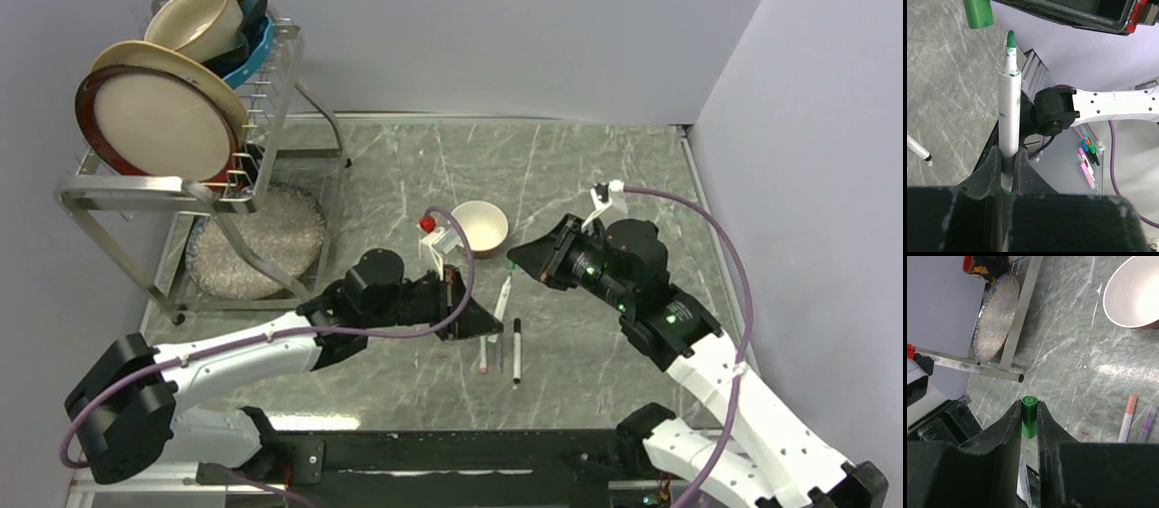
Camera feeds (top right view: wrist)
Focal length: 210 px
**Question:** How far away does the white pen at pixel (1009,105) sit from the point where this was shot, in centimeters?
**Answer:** Approximately 11.0 cm.

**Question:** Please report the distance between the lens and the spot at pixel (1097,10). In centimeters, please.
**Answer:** Approximately 10.8 cm.

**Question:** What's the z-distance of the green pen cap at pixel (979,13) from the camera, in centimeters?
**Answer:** Approximately 9.0 cm.

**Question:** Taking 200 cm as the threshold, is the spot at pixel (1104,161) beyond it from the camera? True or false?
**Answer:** False.

